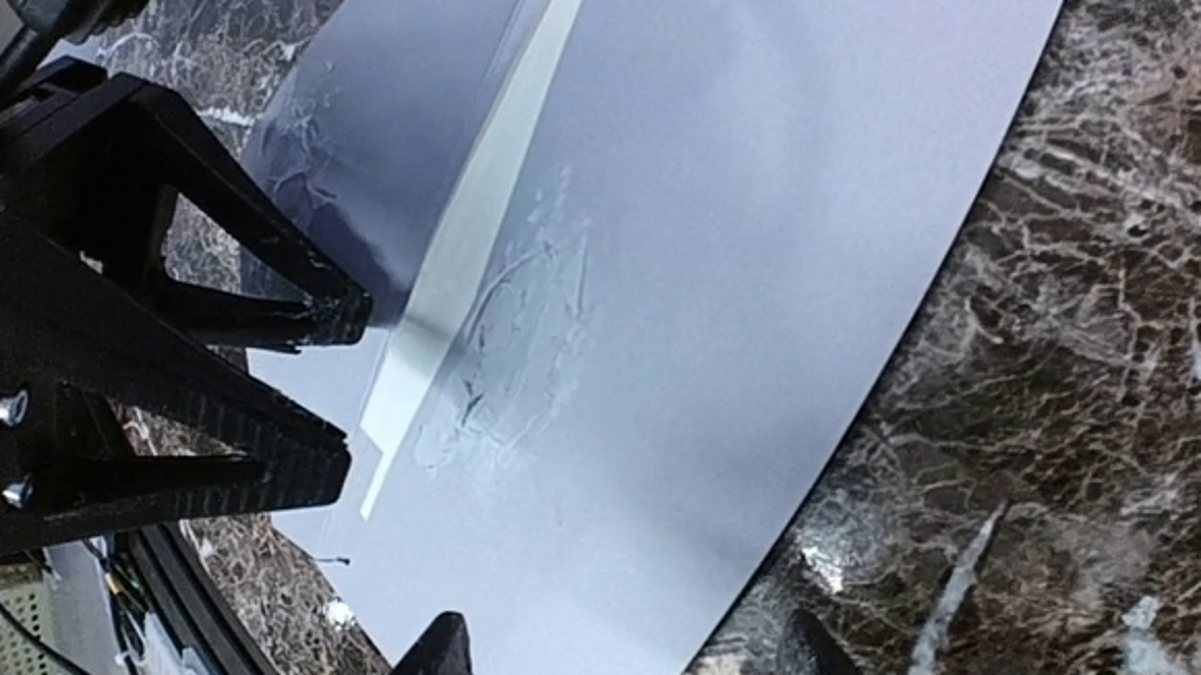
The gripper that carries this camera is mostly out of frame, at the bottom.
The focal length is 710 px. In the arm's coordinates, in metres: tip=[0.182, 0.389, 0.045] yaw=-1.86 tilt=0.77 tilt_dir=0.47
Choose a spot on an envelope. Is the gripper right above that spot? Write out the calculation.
Envelope: pixel (647, 133)
Where the gripper would land: (728, 578)
Gap right in the picture ≈ -0.016 m
Gap up in the picture ≈ 0.085 m
Picture right, in the arm's axes = (cos(yaw), sin(yaw)) = (cos(-1.86), sin(-1.86)) = (-0.285, -0.958)
Picture up, in the arm's axes = (-sin(yaw), cos(yaw)) = (0.958, -0.285)
Move = gap right × picture right + gap up × picture up = -0.016 × (-0.285, -0.958) + 0.085 × (0.958, -0.285) = (0.086, -0.009) m
New position = tip + move = (0.182, 0.389) + (0.086, -0.009) = (0.268, 0.380) m
Length of the move = √(0.086² + (-0.009)²) = 0.086 m
Lined up (within 0.02 m)? 0.086 ≥ 0.02, so no
